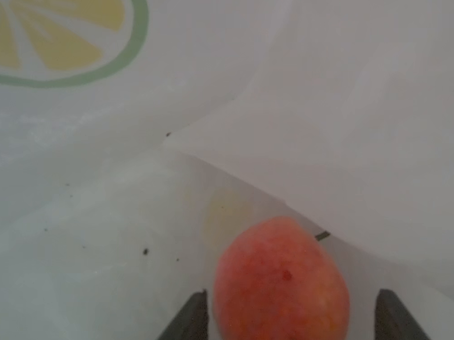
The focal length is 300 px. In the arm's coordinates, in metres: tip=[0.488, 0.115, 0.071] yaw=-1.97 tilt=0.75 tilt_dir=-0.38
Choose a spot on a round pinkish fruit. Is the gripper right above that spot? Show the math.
Round pinkish fruit: pixel (280, 300)
Where the gripper would land: (268, 296)
Gap right in the image ~ 0.004 m
Gap up in the image ~ -0.002 m
Image right, in the arm's axes = (cos(yaw), sin(yaw)) = (cos(-1.97), sin(-1.97)) = (-0.389, -0.921)
Image up, in the arm's axes = (-sin(yaw), cos(yaw)) = (0.921, -0.389)
Move = gap right * image right + gap up * image up = 0.004 * (-0.389, -0.921) + (-0.002) * (0.921, -0.389) = (-0.003, -0.003) m
New position = tip + move = (0.488, 0.115) + (-0.003, -0.003) = (0.485, 0.112) m
Distance to move = sqrt((-0.003)**2 + (-0.003)**2) = 0.004 m
Lined up (within 0.02 m)? 0.004 < 0.02, so yes
